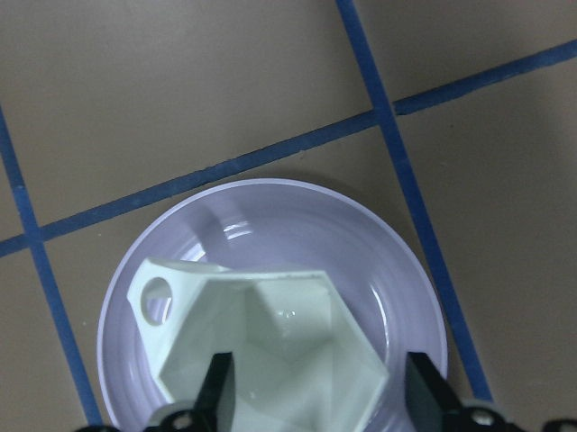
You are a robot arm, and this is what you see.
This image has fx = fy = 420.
(1) Say the depth of pixel (280, 230).
Solution: roughly 25.9cm
(2) Find the depth of the cup near (270, 352).
Solution: roughly 23.2cm
(3) Depth estimate for pixel (446, 42), please.
Solution: roughly 25.8cm
(4) depth from camera for pixel (392, 328)
Solution: roughly 25.2cm
(5) From the camera, how far is pixel (468, 105)?
Solution: roughly 25.6cm
(6) Tell me how far into the scene pixel (430, 308) sits, measured from the camera.
Solution: roughly 24.0cm
